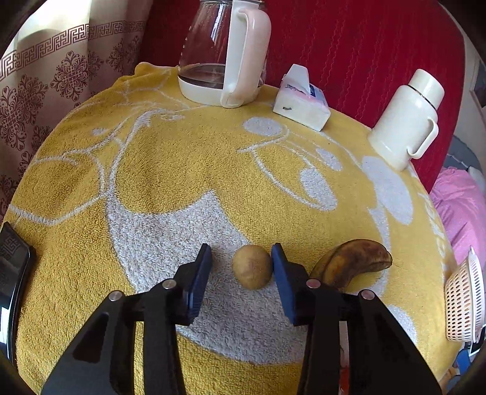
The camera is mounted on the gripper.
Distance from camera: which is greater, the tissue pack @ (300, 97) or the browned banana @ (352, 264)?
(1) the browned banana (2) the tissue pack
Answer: 2
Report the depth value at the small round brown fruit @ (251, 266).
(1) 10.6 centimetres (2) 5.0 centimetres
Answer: 1
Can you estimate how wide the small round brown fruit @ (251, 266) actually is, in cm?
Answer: 2.5 centimetres
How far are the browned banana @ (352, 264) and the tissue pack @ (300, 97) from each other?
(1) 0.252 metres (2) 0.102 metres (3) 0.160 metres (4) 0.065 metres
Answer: 1
